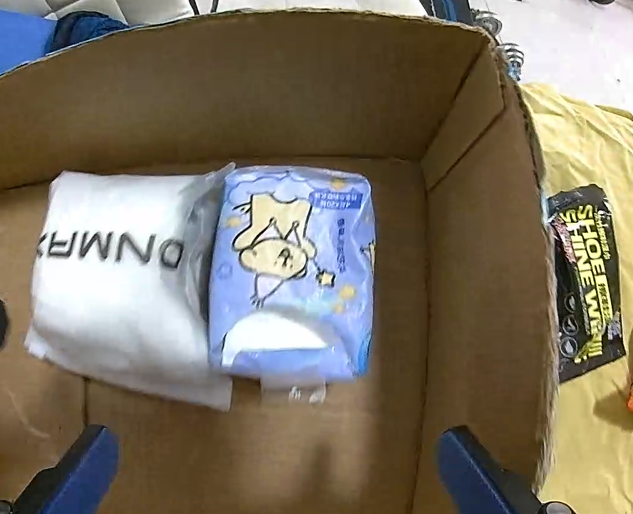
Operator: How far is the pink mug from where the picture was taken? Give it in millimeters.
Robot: Not in this picture.
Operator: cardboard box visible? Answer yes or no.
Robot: Yes.
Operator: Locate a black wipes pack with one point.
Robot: [586, 288]
